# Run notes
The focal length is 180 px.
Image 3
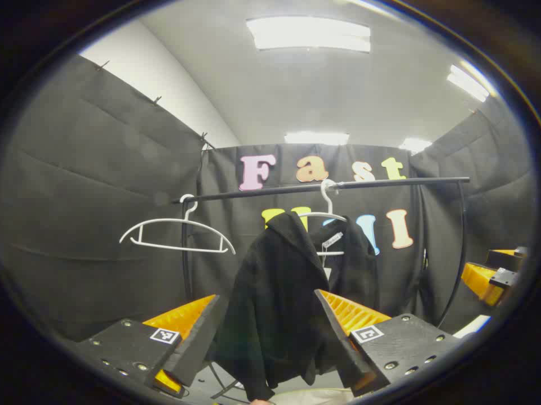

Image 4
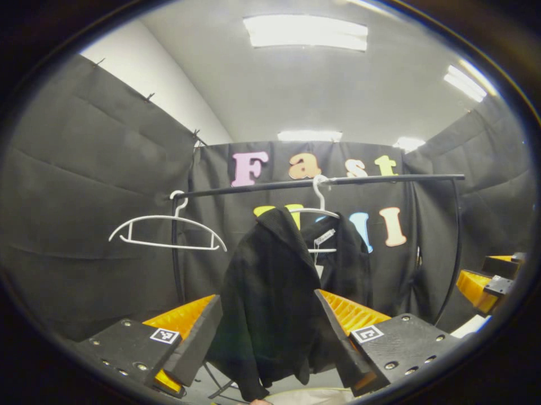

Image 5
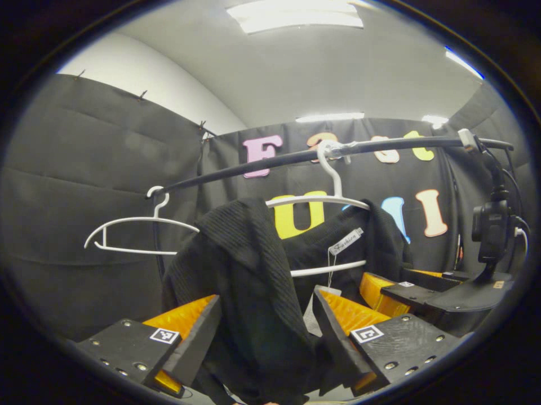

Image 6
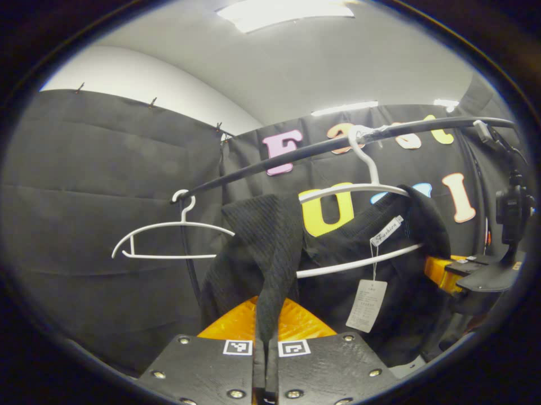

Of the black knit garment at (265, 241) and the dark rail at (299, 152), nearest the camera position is the black knit garment.
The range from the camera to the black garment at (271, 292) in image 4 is 0.31 m.
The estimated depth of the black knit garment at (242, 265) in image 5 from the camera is 0.15 m.
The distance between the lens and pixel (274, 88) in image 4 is 2.11 m.
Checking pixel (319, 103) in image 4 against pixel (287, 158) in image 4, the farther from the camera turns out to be pixel (319, 103) in image 4.
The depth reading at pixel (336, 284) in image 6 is 0.21 m.
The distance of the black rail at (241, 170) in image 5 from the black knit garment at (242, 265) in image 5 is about 0.22 m.
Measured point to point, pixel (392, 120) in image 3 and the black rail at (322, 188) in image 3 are 3.00 m apart.
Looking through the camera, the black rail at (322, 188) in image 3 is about 0.46 m away.
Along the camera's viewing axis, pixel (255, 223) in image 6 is 0.15 m out.
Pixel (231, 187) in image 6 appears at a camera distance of 1.39 m.
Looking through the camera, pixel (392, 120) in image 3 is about 2.20 m away.
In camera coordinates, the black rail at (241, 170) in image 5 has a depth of 0.33 m.
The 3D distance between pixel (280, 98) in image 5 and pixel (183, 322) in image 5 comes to 3.02 m.
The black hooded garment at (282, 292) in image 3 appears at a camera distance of 0.32 m.
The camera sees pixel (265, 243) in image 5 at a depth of 0.15 m.
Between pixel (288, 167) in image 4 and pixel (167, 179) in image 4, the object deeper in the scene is pixel (288, 167) in image 4.
